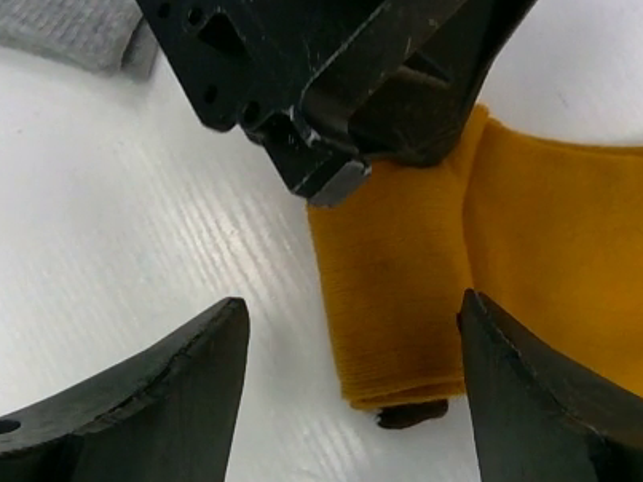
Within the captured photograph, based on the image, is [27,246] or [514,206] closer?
[514,206]

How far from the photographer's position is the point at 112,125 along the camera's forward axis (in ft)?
0.691

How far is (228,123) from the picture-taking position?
3.87 inches

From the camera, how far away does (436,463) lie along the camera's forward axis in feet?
0.623

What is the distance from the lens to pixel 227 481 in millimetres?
202

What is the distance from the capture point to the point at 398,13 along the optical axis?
0.077 meters

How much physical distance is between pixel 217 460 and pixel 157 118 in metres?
0.122

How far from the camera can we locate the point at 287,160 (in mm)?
90

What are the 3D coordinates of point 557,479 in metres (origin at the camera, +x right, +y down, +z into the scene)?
(0.027, 0.027, 0.069)

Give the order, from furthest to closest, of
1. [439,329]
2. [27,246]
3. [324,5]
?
[27,246], [439,329], [324,5]

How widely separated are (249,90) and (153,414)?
47mm

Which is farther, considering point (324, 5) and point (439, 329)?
point (439, 329)

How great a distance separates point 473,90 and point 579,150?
0.046m

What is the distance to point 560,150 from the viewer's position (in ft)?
0.575

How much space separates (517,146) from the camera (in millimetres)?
178

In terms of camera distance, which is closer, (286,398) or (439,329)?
(439,329)

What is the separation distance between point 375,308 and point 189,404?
7.0 centimetres

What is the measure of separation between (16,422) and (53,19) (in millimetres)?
154

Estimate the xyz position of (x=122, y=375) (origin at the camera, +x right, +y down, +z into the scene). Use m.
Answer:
(-0.030, 0.021, 0.099)

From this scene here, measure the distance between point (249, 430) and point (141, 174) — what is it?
3.48 inches

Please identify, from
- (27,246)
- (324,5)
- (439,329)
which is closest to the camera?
(324,5)

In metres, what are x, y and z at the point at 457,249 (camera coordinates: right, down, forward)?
(0.037, 0.002, 0.169)

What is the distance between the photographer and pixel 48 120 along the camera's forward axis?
0.215 meters
